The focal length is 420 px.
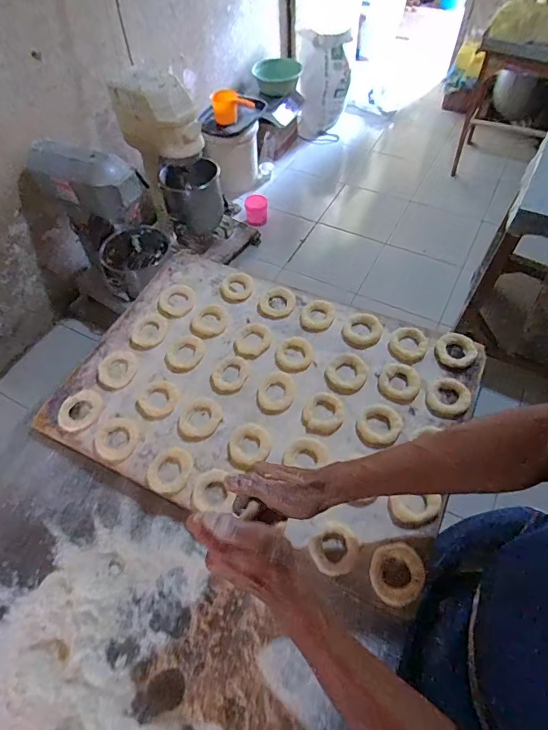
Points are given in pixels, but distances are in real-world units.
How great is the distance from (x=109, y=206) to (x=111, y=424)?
1.202 m

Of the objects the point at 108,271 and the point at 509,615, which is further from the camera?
the point at 108,271

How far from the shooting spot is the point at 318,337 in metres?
0.698

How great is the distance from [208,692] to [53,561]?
0.837ft

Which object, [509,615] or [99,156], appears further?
[99,156]

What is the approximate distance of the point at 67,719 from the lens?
1.455 feet

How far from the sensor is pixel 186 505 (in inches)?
22.33

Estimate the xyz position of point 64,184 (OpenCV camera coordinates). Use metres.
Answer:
(-0.741, -0.637, 1.479)

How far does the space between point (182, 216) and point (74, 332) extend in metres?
0.728

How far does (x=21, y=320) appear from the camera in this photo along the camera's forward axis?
1785 millimetres

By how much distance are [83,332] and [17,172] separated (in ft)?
2.230

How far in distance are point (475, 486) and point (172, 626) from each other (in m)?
0.390

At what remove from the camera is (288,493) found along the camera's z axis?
1.376 ft

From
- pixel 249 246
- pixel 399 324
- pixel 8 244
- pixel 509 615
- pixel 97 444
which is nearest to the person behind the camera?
pixel 509 615

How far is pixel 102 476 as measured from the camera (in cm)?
61.2

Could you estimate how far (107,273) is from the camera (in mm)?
1687

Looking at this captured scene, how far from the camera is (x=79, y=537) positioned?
567 millimetres

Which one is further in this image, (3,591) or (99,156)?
(99,156)

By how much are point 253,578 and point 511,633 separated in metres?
0.254

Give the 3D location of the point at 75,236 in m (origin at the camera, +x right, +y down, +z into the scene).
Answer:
(-0.840, -0.542, 1.766)

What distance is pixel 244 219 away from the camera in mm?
2172

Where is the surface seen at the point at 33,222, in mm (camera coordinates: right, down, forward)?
(-965, -574, 1680)

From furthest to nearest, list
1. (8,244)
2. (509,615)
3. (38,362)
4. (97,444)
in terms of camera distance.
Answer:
(38,362), (8,244), (97,444), (509,615)
